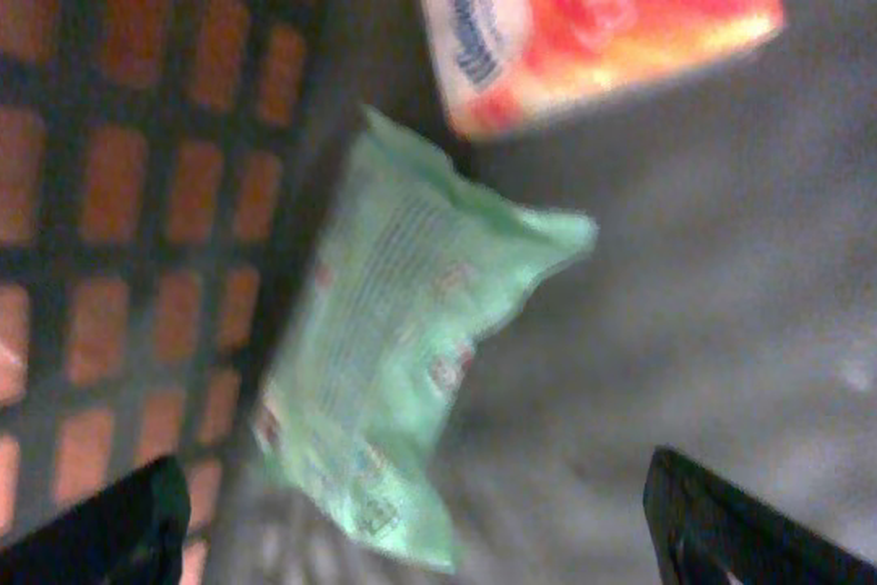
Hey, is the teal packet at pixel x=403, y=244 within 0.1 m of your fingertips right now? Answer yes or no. Yes.
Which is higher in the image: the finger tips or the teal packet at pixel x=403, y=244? The teal packet at pixel x=403, y=244.
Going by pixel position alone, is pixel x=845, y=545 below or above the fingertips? Below.
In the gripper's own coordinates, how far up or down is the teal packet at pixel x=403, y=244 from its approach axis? 0.025 m up.
